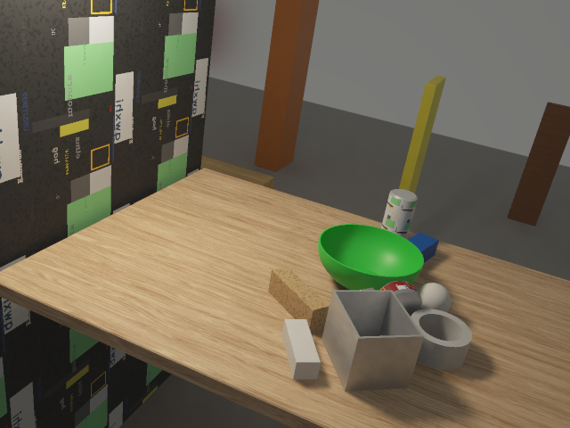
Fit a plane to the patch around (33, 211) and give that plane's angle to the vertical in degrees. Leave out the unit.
0
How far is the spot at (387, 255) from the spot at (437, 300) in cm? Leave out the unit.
18.8
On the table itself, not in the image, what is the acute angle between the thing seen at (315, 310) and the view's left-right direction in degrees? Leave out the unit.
58
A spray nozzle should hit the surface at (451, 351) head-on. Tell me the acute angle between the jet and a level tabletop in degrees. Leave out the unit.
1
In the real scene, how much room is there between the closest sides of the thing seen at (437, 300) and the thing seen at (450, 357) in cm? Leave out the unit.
2.1
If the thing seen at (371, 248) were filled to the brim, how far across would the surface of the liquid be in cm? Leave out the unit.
20.5
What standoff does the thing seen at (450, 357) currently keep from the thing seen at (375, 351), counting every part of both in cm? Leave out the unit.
3.8
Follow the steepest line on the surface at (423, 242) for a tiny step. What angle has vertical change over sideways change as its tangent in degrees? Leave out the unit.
1
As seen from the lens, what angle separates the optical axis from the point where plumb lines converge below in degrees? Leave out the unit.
65
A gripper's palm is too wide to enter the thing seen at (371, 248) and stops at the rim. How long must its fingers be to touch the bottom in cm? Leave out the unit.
7.6
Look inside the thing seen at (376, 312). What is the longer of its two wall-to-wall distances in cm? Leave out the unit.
11.5
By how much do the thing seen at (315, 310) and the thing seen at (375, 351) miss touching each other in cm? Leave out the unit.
2.2
